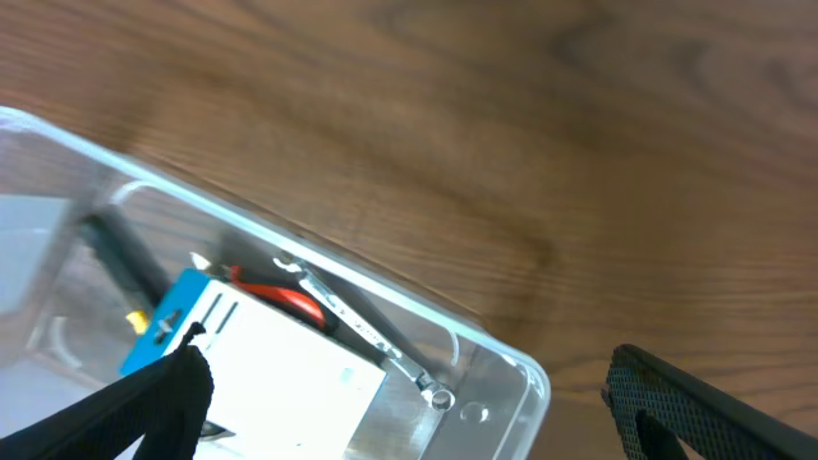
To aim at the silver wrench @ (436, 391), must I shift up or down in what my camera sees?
down

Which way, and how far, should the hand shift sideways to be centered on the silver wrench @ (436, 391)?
right by 2.2cm

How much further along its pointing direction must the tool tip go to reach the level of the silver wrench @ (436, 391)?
16.0cm

